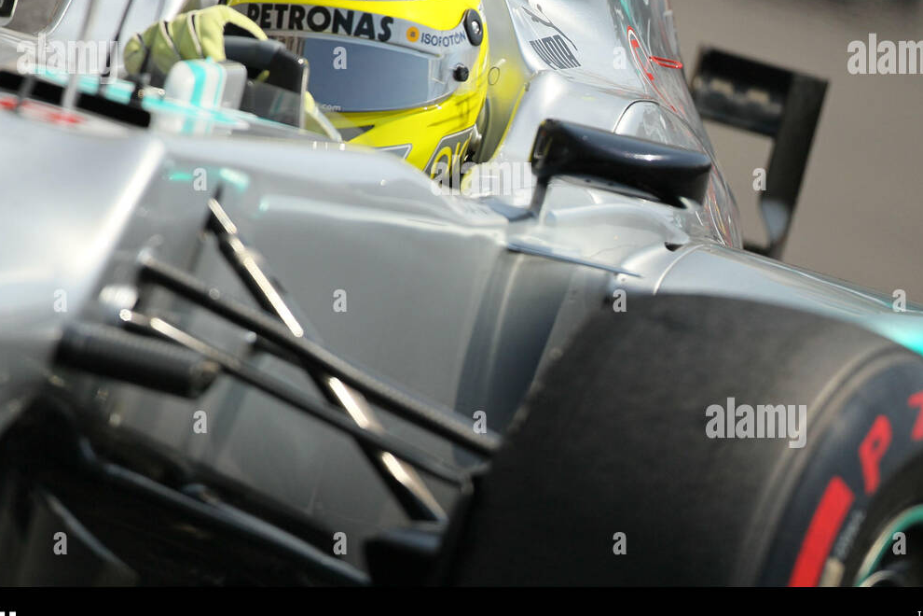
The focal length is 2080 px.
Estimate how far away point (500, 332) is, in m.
1.794
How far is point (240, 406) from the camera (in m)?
1.563
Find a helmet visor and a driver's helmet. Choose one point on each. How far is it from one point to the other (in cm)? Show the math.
Helmet visor: at (368, 75), depth ≈ 218.2 cm
Driver's helmet: at (376, 28), depth ≈ 219.2 cm
Gap across the image ≈ 5.0 cm
Depth gap = 219.2 - 218.2 = 1.0 cm
Total distance = √(gap across the image² + depth gap²) = √(5.0² + 1.0²) = 5.1 cm
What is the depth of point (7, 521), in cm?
146.4
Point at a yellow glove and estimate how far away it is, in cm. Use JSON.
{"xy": [185, 39], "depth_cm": 192.5}
